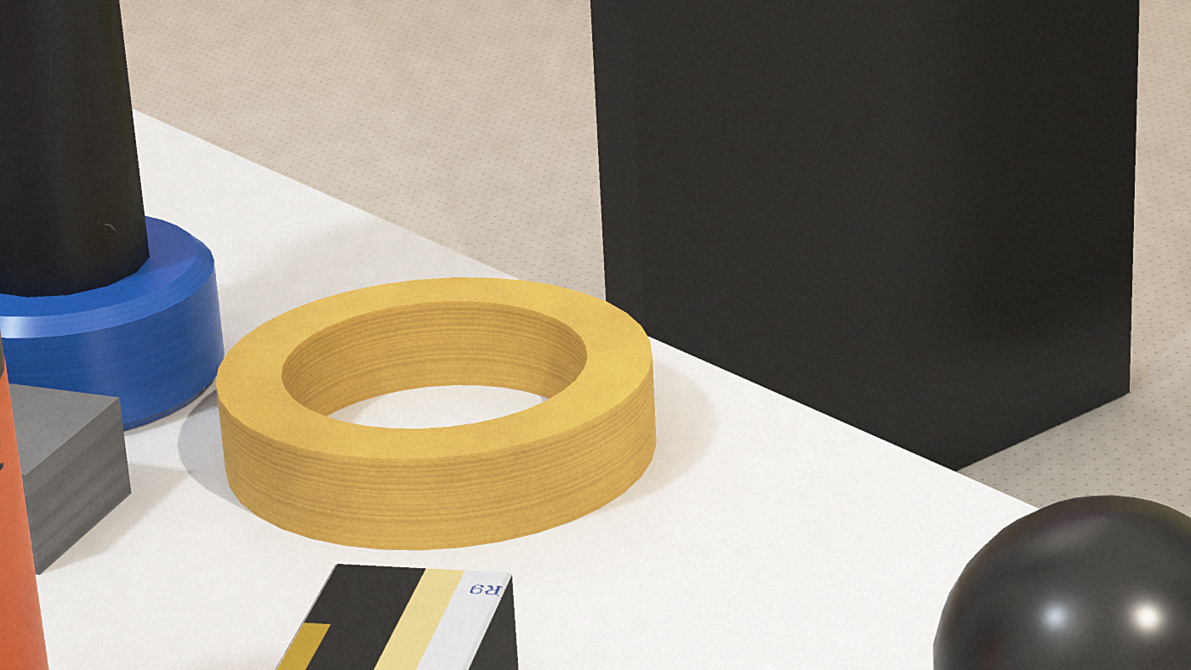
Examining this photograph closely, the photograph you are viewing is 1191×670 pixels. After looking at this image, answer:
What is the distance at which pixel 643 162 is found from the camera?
7.563 ft

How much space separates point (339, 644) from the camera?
57.3 cm

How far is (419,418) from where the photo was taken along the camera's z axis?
765 mm

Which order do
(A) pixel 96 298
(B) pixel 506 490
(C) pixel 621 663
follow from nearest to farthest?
(C) pixel 621 663 < (B) pixel 506 490 < (A) pixel 96 298

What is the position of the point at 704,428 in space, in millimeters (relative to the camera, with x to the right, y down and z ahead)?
(28, 24, 751)

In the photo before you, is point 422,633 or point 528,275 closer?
point 422,633

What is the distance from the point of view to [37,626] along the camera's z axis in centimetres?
56.9

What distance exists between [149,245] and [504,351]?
0.327 ft

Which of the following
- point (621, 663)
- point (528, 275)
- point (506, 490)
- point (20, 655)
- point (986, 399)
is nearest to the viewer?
point (20, 655)

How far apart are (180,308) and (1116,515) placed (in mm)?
295

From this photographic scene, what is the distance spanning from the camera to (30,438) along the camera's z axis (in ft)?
2.310

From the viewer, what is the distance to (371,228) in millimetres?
888

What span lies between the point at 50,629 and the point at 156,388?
0.106 metres

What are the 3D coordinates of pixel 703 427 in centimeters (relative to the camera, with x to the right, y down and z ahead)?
(2.7, 2.3, 75.2)

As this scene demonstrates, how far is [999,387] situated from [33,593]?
2.144 meters

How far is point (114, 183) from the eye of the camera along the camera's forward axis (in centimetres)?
75.9

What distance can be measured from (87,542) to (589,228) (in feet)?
8.332

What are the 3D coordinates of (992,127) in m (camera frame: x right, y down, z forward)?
(0.340, -0.178, 2.554)

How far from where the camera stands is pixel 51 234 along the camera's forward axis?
75.4cm

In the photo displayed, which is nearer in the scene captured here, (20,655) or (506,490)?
(20,655)

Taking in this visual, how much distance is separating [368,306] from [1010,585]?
26.6cm

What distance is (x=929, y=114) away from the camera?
8.196ft

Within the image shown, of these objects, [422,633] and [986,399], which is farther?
[986,399]
